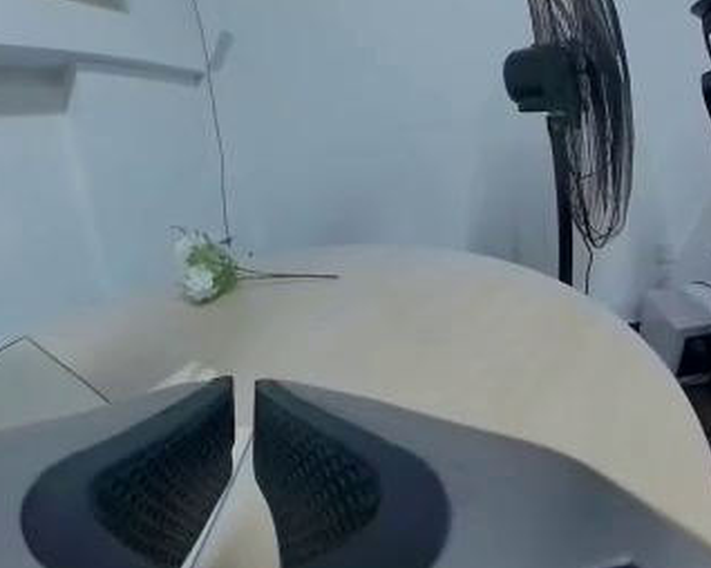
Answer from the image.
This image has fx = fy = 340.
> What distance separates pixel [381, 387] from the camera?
35.8cm.
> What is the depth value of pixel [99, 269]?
98.2cm.
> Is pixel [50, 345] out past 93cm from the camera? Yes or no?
No.
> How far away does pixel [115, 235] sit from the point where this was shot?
96.8cm.
